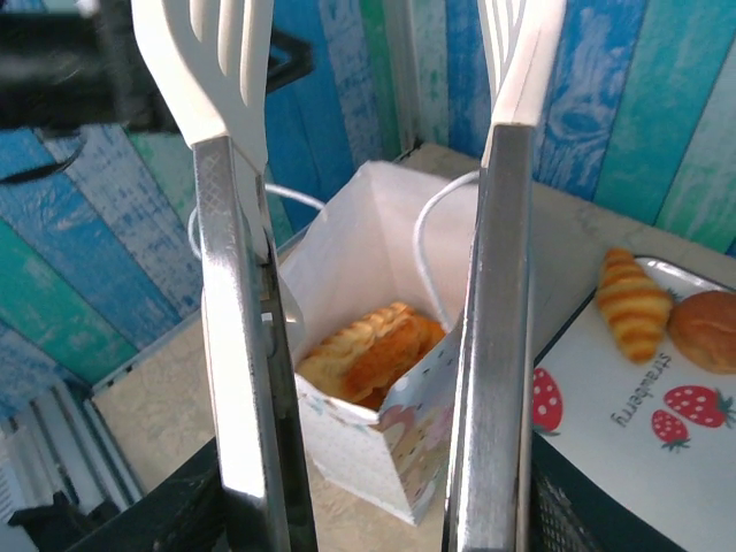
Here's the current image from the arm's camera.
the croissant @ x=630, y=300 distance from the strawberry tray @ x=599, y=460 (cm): 17.9
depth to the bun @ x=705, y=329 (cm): 47.8
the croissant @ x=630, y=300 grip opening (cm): 9.4
